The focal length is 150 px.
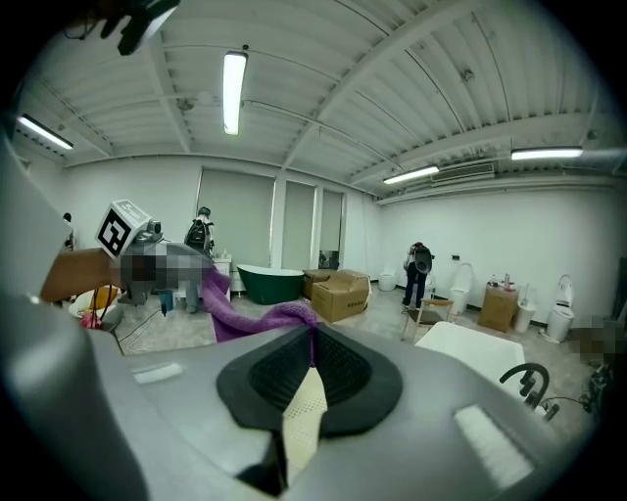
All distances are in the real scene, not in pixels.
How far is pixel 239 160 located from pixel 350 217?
320.0 centimetres

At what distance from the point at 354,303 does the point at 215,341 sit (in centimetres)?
210.7

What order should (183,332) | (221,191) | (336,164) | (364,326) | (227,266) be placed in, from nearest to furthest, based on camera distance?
1. (183,332)
2. (364,326)
3. (227,266)
4. (221,191)
5. (336,164)

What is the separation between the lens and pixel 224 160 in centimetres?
262.8

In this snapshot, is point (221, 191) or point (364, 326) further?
point (221, 191)

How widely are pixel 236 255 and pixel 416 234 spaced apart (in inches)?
185.81

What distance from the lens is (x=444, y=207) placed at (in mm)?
3000

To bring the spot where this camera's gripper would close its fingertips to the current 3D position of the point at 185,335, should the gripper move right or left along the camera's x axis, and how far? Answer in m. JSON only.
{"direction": "left", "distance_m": 1.573}

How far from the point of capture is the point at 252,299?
273.0cm

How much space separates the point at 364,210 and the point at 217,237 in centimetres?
410.1

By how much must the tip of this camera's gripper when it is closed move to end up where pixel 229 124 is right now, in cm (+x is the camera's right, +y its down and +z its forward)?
(-106.7, -168.4, 133.1)

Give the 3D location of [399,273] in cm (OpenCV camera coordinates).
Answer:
(269.9, 73.4, 420.8)

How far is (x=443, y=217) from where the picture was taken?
9.981 feet

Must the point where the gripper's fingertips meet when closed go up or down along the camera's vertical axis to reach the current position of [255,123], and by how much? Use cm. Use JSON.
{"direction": "up", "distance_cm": 207.5}

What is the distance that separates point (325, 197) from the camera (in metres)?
4.00

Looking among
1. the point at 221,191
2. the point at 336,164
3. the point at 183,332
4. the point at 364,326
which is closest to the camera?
the point at 183,332

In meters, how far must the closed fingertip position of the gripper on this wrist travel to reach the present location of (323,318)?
2.45

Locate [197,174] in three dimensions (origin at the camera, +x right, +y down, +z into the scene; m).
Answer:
(-2.359, -1.549, 2.404)

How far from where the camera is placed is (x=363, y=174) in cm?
333.6

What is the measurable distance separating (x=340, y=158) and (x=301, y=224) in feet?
5.94

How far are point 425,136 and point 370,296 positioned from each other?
11.513 ft

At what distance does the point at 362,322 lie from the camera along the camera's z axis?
2210 millimetres

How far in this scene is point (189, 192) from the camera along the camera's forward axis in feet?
7.79

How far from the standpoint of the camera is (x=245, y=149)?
2.56m

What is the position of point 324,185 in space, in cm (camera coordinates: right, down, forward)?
(33.0, -172.8, 377.4)

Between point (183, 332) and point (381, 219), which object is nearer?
point (183, 332)
